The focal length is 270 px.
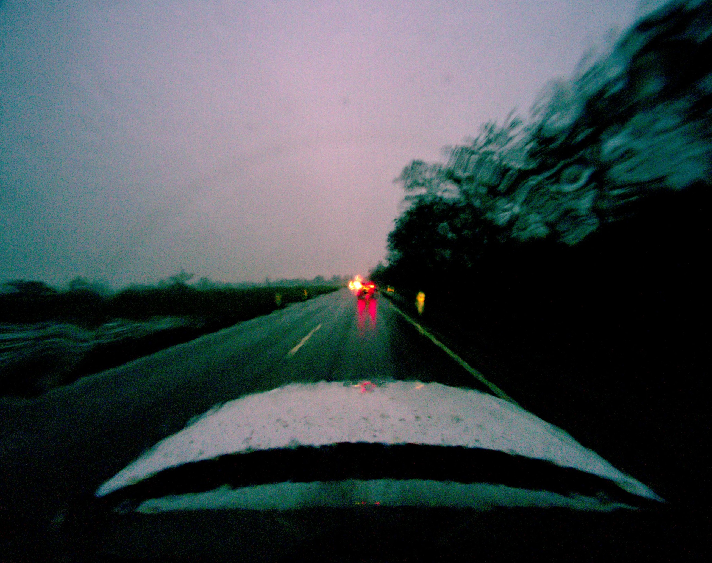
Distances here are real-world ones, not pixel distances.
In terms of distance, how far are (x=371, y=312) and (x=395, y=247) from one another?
7.48 metres

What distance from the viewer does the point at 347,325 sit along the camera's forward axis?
9.27 m

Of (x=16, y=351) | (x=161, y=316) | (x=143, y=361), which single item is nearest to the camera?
(x=143, y=361)

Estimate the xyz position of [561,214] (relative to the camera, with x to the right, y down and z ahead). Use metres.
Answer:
(10.02, -3.21, 13.29)

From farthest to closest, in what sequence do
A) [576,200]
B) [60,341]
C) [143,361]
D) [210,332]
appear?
[60,341] > [210,332] > [576,200] > [143,361]

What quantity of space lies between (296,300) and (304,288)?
1411mm

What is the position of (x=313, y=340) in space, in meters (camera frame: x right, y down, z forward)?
(-1.30, 1.62, 7.25)

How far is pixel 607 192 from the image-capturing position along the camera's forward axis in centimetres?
747

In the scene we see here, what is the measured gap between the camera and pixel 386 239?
1267 inches

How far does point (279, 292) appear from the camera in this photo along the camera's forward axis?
1888 cm

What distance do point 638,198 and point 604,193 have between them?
2.66ft

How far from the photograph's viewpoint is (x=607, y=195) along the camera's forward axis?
291 inches

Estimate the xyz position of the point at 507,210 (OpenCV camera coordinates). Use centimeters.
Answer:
(767, -359, 1391)

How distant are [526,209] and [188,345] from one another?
1344cm

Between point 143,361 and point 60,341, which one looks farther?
point 60,341

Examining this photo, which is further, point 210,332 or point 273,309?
point 273,309

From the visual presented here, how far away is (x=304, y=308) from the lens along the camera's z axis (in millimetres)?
27153

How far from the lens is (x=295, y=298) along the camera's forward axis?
88.0ft

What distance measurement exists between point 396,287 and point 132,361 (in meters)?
22.8

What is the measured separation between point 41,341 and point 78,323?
822cm

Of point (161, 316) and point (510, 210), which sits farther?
point (161, 316)

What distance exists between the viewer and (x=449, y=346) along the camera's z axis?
21.4 ft

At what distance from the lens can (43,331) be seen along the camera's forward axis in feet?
55.4
